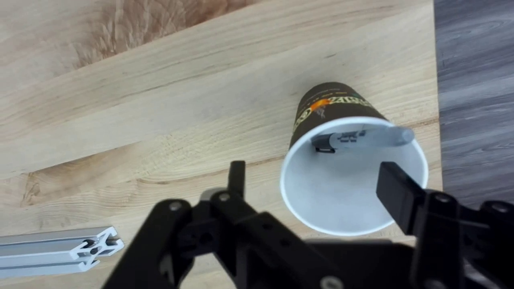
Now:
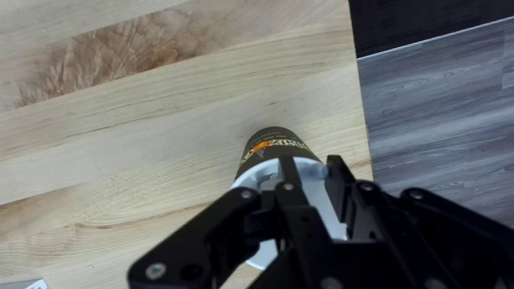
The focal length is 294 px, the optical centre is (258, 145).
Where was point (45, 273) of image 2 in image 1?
[114, 221]
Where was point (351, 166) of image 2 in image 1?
[416, 124]
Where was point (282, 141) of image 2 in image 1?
[343, 98]
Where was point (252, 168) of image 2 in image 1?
[311, 130]
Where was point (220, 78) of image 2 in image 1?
[273, 30]
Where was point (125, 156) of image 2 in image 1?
[178, 115]
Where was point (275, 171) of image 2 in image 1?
[340, 131]
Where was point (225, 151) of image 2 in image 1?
[277, 110]
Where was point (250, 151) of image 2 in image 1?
[308, 110]
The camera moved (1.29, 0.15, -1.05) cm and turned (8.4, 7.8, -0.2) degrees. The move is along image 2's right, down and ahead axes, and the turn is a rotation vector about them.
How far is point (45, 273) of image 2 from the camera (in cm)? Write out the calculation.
Match in image 1: (114, 221)
Lens distortion: small
Without the rotation = (114, 221) rotated by (-8.4, -7.8, 0.2) degrees = (50, 277)
Disparity in x = 50 − 45 = 5 px, too small to triangulate
Depth ≈ 33.6 cm
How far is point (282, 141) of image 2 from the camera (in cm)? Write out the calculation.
Match in image 1: (343, 98)
Lens distortion: small
Without the rotation = (343, 98) rotated by (-8.4, -7.8, 0.2) degrees = (300, 142)
Disparity in x = 300 − 282 = 18 px
Pixels from centre = 300 − 258 = 42 px
Depth = (focal length × move right − pixels from centre × move ahead) ÷ disparity = (294 × 1.29 − 42 × (-1.05)) ÷ 18 = (379.26 − (-44.1)) ÷ 18 = 423.36 ÷ 18 = 23.5 cm
